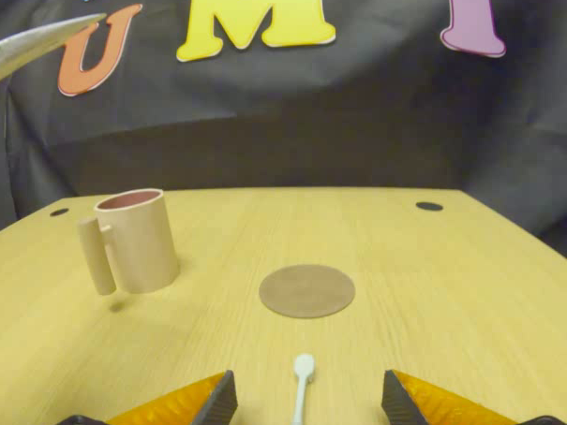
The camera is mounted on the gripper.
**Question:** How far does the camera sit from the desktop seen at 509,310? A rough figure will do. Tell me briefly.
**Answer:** Approximately 214mm.

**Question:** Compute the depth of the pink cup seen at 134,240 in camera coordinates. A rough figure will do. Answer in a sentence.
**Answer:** It's 257mm away.

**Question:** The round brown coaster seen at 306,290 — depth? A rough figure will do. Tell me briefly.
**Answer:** Looks like 276mm.

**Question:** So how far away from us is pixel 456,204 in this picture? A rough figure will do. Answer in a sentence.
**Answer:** Pixel 456,204 sits about 536mm away.

